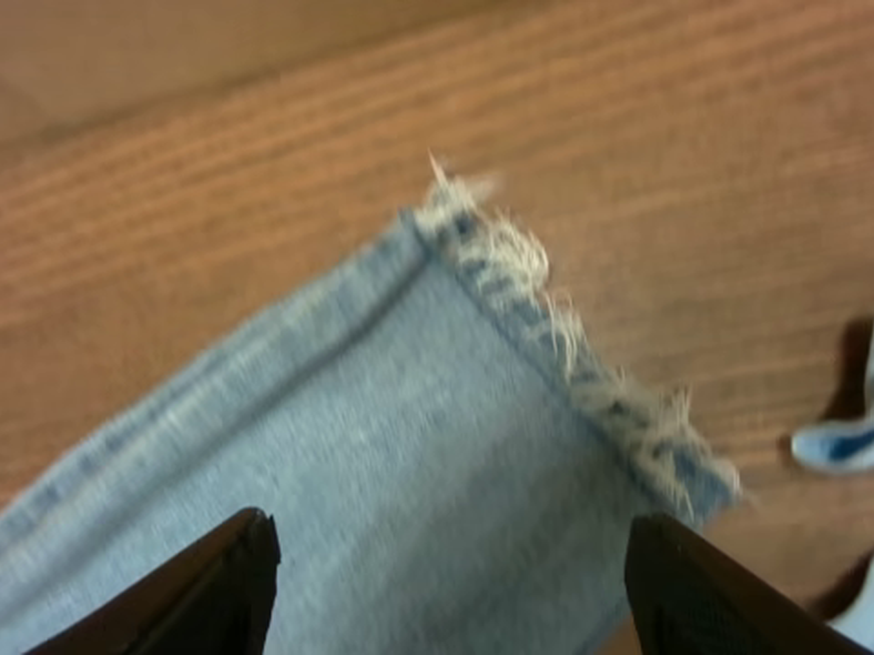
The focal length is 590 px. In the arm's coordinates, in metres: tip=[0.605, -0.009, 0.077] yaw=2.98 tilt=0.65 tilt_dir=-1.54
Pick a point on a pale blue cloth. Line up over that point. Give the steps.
Pale blue cloth: at (405, 412)
Spot straight below the gripper: (490, 500)
Error right in the image ≈ -0.026 m
Error up in the image ≈ 0.026 m
Image right, in the arm's axes = (cos(yaw), sin(yaw)) = (cos(2.98), sin(2.98)) = (-0.987, 0.161)
Image up, in the arm's axes = (-sin(yaw), cos(yaw)) = (-0.161, -0.987)
Move = error right * image right + error up * image up = -0.026 * (-0.987, 0.161) + 0.026 * (-0.161, -0.987) = (0.021, -0.030) m
New position = tip + move = (0.605, -0.009) + (0.021, -0.030) = (0.626, -0.039) m
Distance to move = sqrt(0.021^2 + (-0.030)^2) = 0.037 m
Already lined up (within 0.02 m)? 0.037 >= 0.02, so no
